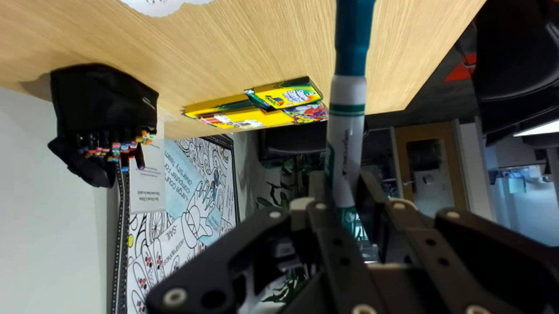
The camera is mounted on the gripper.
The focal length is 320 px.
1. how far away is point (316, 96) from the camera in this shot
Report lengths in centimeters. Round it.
I'd say 88cm.
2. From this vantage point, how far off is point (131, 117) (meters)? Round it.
About 0.63m.
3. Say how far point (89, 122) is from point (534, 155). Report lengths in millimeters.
6548mm
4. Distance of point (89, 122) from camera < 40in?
yep
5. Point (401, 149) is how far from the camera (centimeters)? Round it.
It's about 577cm away.
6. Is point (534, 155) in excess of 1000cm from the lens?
nope
